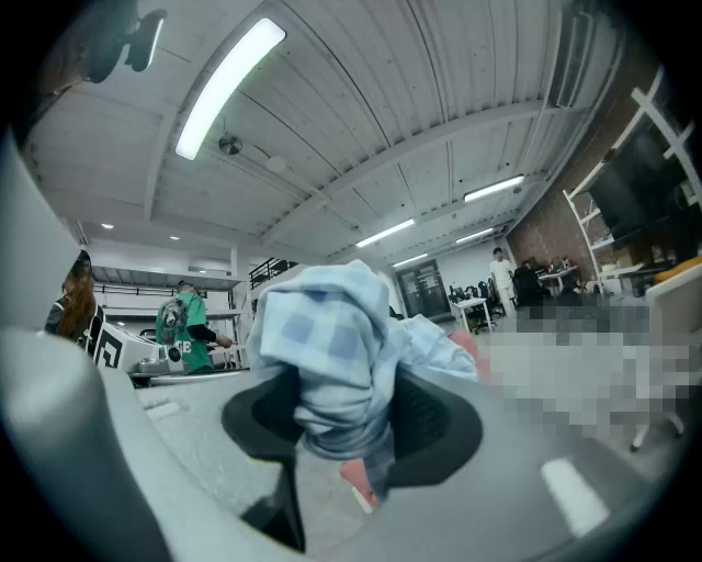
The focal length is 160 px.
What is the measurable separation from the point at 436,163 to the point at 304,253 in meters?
3.394

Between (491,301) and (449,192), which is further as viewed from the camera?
(491,301)

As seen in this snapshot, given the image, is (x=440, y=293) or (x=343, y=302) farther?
(x=440, y=293)

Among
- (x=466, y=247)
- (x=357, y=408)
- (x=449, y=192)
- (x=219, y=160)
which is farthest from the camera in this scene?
(x=466, y=247)

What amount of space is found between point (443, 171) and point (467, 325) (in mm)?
3337

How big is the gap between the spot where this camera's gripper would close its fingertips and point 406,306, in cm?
597.0

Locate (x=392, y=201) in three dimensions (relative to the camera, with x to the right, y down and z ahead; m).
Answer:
(0.776, -1.542, 2.902)

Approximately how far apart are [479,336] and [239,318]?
4675mm

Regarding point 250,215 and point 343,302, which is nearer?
point 343,302

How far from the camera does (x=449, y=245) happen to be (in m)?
4.933

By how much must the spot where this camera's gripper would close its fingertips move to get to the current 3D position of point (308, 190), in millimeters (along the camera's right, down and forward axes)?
(-615, -1409, 2101)

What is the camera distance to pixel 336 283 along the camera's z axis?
84mm

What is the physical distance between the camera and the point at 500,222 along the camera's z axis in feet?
12.725

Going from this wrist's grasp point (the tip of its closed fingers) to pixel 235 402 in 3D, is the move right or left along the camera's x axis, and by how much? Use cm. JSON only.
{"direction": "left", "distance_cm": 3.4}

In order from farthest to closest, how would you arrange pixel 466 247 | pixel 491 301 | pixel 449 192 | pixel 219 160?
1. pixel 466 247
2. pixel 491 301
3. pixel 449 192
4. pixel 219 160

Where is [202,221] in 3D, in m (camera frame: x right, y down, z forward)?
(-2.389, -0.991, 2.037)

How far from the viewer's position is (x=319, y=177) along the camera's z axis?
2.047 metres

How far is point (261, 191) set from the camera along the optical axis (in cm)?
197.9

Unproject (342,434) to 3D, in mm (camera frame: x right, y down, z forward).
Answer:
(-4, 80, 69)

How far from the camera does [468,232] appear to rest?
14.486 ft

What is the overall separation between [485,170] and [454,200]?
3.113ft

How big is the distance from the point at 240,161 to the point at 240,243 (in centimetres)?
160.6

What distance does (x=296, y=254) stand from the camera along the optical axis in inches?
151.85

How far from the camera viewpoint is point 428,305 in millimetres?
5363

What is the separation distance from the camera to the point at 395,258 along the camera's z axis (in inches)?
221.98

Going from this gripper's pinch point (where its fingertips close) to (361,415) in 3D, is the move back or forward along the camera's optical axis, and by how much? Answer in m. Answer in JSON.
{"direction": "back", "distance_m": 0.036}

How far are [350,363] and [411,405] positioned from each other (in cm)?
3.7
